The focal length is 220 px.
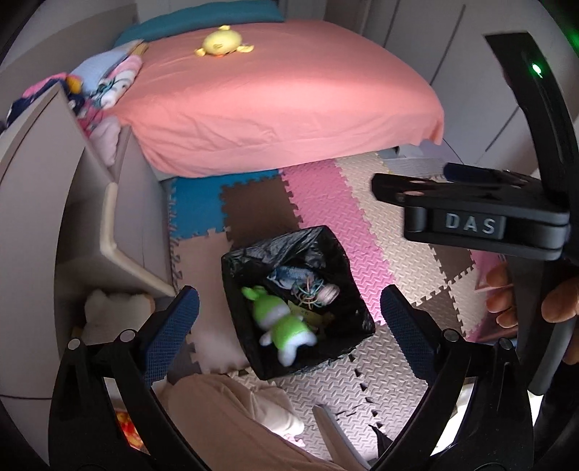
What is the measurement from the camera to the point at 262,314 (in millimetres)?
623

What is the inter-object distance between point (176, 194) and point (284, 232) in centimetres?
53.0

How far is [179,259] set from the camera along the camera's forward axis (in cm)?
79.2

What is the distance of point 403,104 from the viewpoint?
830 millimetres

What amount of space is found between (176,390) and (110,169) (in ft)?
1.828

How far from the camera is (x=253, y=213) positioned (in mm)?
908

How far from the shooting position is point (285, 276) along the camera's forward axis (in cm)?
72.4

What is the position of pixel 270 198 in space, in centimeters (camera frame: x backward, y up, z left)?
(-94.7, 14.2, 8.6)

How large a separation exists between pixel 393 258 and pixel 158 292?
91.2 cm

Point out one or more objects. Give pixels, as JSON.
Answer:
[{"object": "small green light", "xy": [535, 68]}]

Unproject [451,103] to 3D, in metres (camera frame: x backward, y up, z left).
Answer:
(-1.248, 1.048, -1.317)

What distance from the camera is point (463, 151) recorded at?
1324mm

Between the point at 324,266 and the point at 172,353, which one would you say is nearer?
the point at 172,353

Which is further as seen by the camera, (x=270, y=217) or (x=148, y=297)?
(x=270, y=217)

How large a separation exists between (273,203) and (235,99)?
0.453 meters

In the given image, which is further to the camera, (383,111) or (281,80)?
(383,111)

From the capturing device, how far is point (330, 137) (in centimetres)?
90.6

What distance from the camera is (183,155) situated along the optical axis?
2.407ft
